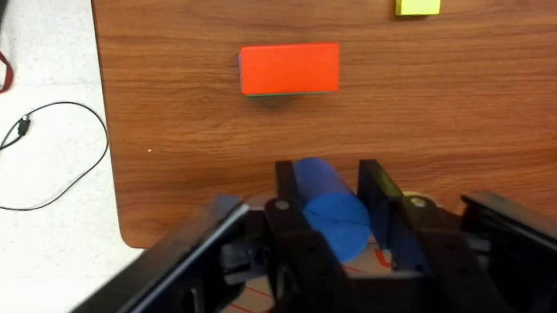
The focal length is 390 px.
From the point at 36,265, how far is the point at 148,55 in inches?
44.45

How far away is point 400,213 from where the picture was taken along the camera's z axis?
12.7 centimetres

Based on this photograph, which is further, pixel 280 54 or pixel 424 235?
pixel 280 54

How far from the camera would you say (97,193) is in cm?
110.9

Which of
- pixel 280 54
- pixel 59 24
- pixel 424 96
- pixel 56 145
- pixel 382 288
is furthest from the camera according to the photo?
pixel 56 145

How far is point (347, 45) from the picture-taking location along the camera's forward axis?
31.6cm

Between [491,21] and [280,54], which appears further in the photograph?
[491,21]

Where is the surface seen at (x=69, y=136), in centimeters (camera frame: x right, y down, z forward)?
(-57.2, -5.6, 105.8)

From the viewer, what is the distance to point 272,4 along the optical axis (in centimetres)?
30.5

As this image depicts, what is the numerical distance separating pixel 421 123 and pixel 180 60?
0.684 ft

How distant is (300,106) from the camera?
331 mm

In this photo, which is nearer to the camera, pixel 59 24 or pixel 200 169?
pixel 200 169

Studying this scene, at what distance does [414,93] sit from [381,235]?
8.51 inches

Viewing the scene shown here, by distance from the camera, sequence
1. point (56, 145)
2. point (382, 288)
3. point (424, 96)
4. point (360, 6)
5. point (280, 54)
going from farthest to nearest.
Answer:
1. point (56, 145)
2. point (424, 96)
3. point (360, 6)
4. point (280, 54)
5. point (382, 288)

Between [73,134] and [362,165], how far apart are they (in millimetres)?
1069

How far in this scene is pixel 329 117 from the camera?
0.334 m

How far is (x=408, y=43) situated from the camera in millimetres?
317

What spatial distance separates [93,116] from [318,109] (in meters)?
0.895

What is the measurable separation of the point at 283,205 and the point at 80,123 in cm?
107.4

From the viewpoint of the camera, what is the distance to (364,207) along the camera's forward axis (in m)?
0.154

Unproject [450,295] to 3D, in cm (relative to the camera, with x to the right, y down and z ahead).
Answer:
(3.5, 2.8, 8.2)

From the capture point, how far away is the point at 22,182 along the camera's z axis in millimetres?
1090

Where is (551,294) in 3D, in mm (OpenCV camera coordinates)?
(69, 35, 104)
